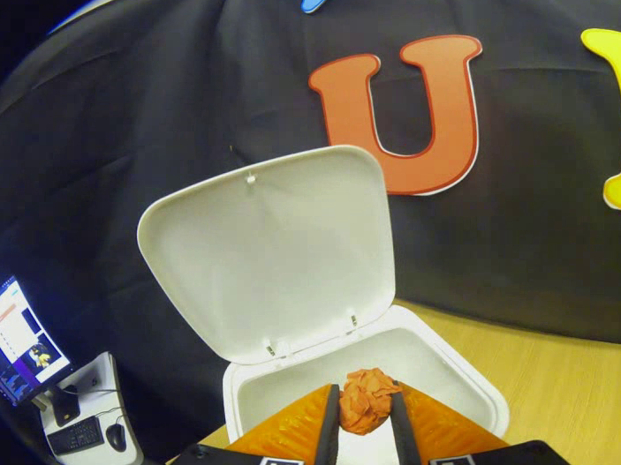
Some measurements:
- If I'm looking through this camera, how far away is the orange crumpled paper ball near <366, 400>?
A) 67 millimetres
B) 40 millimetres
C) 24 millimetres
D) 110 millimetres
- D
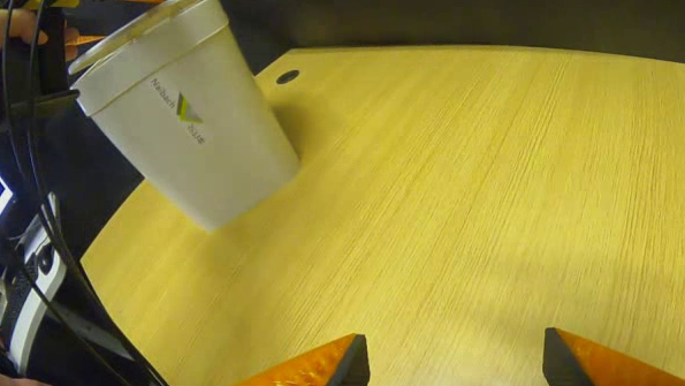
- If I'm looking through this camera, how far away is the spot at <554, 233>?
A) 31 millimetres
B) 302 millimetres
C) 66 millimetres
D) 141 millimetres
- B
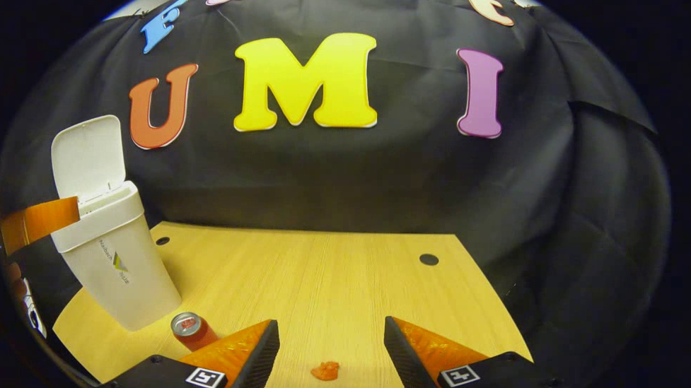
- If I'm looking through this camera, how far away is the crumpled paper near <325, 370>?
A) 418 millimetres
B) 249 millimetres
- B
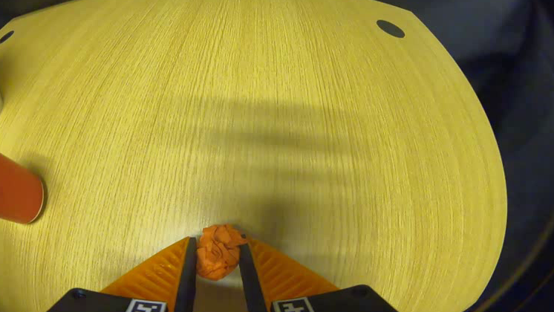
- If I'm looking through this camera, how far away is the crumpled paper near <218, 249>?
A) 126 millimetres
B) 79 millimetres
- A
